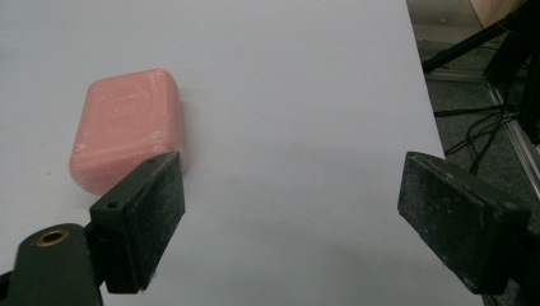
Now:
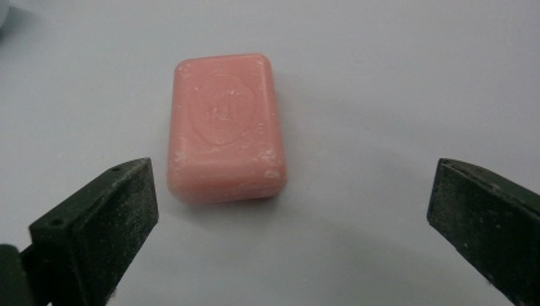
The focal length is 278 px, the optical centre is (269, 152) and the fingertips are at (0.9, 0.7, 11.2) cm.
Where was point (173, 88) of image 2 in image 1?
[84, 101]
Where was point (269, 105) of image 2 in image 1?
[163, 101]
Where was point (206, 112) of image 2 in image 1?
[109, 113]
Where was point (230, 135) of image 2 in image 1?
[126, 126]
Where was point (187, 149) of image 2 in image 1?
[88, 141]
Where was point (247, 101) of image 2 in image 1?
[144, 100]
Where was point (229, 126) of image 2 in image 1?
[126, 119]
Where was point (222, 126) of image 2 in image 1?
[120, 120]
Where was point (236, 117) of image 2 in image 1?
[133, 113]
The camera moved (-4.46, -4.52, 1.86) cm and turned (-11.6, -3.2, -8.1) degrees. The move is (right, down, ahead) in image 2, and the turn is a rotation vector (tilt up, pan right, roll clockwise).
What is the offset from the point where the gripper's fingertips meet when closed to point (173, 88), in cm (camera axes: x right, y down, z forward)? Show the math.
Same point in image 1: (84, 101)
Lens distortion: small
Corrected for the turn = (84, 101) rotated by (11.6, 3.2, 8.1) degrees = (107, 17)
Shift in y = 17 - 88 = -71 px
Pixels from centre = 17 - 152 = -135 px
Depth = (focal length * move down - pixels from centre * move ahead) / shift = (278 * (-4.52) - (-135) * 1.86) / (-71) = (-1256.56 - (-251.1)) / (-71) = -1005.46 / (-71) = 14.2 cm
Right of the camera = (x - centre x) * depth / focal length = (173 - 269) * 14.2 / 278 = -4.9 cm
Down from the camera = (y - centre y) * depth / focal length = (88 - 152) * 14.2 / 278 = -3.3 cm
From the fingertips = (right, down, depth) - fingertips = (-4.9, -3.3, 14.2) - (0.9, 0.7, 11.2) = (-5.8, -4.0, 3.0) cm
Would closing now pinch that exact spot? no
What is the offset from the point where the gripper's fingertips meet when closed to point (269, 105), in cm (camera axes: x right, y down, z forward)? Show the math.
Same point in image 1: (163, 101)
Lens distortion: small
Corrected for the turn = (163, 101) rotated by (11.6, 3.2, 8.1) degrees = (187, 27)
Shift in x = 187 - 269 = -82 px
Pixels from centre = 187 - 269 = -82 px
Depth = (focal length * move right - pixels from centre * move ahead) / shift = (278 * (-4.46) - (-82) * 1.86) / (-82) = (-1239.88 - (-152.52)) / (-82) = -1087.36 / (-82) = 13.3 cm
Right of the camera = (x - centre x) * depth / focal length = (269 - 269) * 13.3 / 278 = 0.0 cm
Down from the camera = (y - centre y) * depth / focal length = (105 - 152) * 13.3 / 278 = -2.2 cm
From the fingertips = (right, down, depth) - fingertips = (0.0, -2.2, 13.3) - (0.9, 0.7, 11.2) = (-0.9, -2.9, 2.1) cm
Would closing now pinch that exact spot? no
